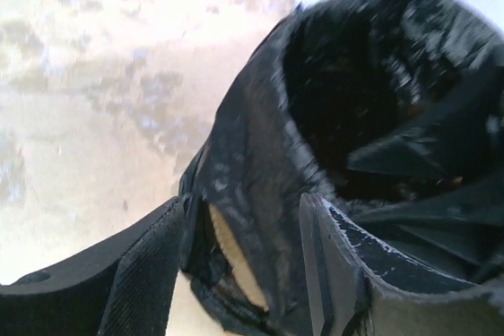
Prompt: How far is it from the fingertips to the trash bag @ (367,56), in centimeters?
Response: 21.5

